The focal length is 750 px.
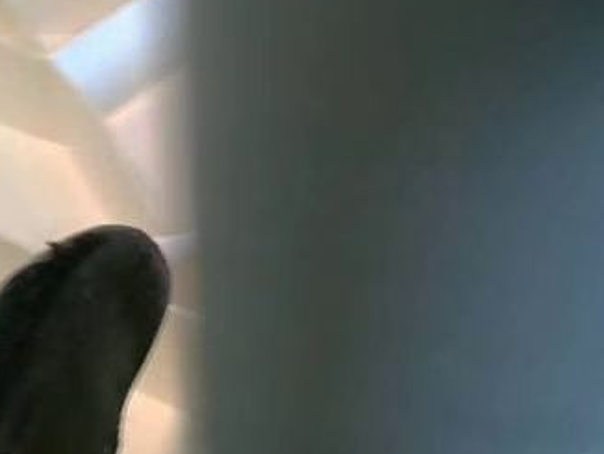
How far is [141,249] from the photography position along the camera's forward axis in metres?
0.098

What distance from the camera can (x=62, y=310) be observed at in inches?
2.90

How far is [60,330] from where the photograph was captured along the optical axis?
7.2 centimetres

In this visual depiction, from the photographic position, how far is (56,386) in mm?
68
